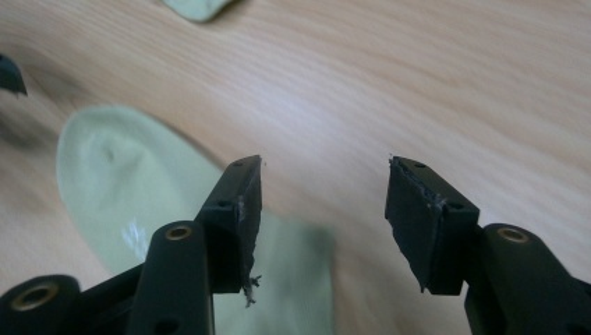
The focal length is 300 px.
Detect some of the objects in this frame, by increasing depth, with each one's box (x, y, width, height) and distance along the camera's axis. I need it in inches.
black plastic part: [0, 275, 79, 60]; 2.5 in
black plastic part: [125, 222, 88, 113]; 2.5 in
black plastic part: [479, 223, 112, 112]; 2.5 in
black plastic part: [195, 156, 67, 141]; 3.5 in
black plastic part: [386, 156, 93, 139]; 3.5 in
light green cloth: [57, 106, 276, 229]; 6.6 in

